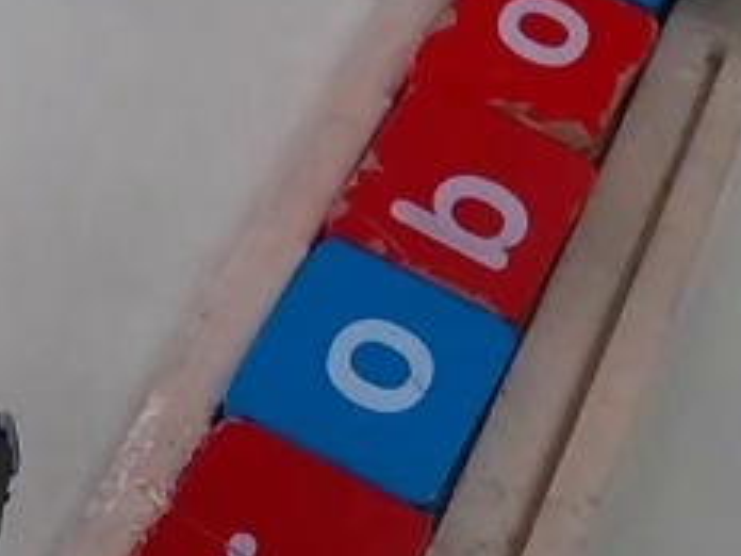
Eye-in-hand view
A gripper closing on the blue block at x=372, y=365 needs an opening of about 3.2 centimeters.
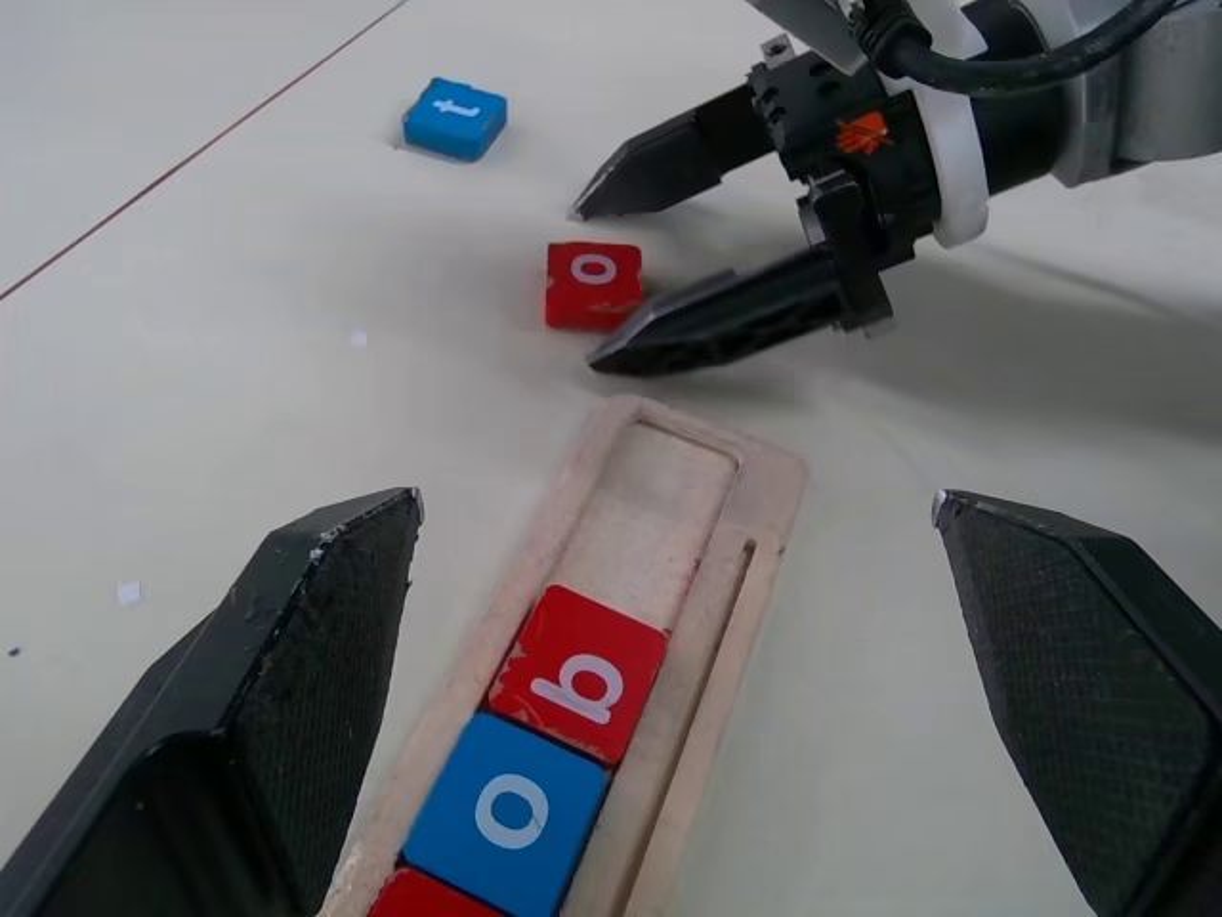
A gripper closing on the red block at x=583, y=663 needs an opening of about 3.1 centimeters.
